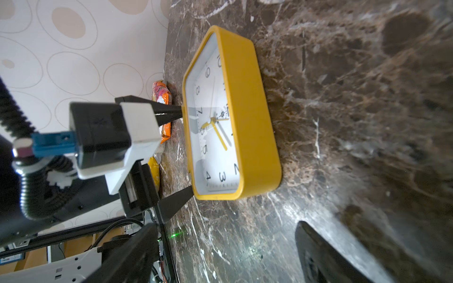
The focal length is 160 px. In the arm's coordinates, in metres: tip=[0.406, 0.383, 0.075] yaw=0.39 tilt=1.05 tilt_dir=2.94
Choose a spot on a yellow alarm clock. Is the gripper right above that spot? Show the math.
Yellow alarm clock: pixel (222, 178)
Spot straight below the gripper: (287, 209)
Error right in the image: about -0.051 m
Error up in the image: about 0.018 m
Image right, in the arm's axes = (cos(yaw), sin(yaw)) = (cos(0.39), sin(0.39)) = (0.925, 0.380)
Image up, in the arm's axes = (-sin(yaw), cos(yaw)) = (-0.380, 0.925)
Move = error right * image right + error up * image up = -0.051 * (0.925, 0.380) + 0.018 * (-0.380, 0.925) = (-0.054, -0.003) m
New position = tip + move = (0.406, 0.383) + (-0.054, -0.003) = (0.352, 0.380) m
Length of the move = sqrt((-0.054)^2 + (-0.003)^2) = 0.054 m
Lined up (within 0.02 m)? 0.054 >= 0.02, so no
